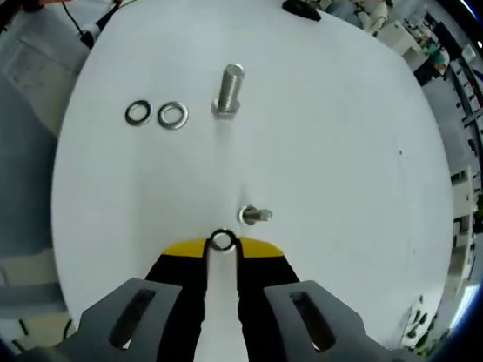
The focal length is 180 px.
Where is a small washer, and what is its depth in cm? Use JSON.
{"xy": [172, 105], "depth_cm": 20.5}
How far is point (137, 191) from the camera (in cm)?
17.3
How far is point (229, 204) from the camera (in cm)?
17.8
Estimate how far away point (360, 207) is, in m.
0.188
